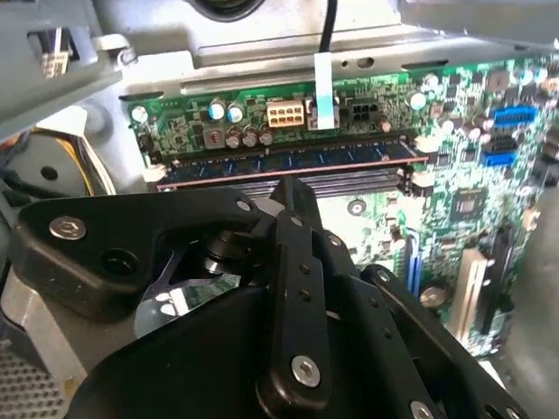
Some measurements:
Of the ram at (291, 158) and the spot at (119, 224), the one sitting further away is the ram at (291, 158).
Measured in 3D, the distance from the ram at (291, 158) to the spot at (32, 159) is 0.16 metres.
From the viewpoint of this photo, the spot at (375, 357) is 0.07 metres away.
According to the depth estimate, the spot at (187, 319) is 0.07 metres from the camera.
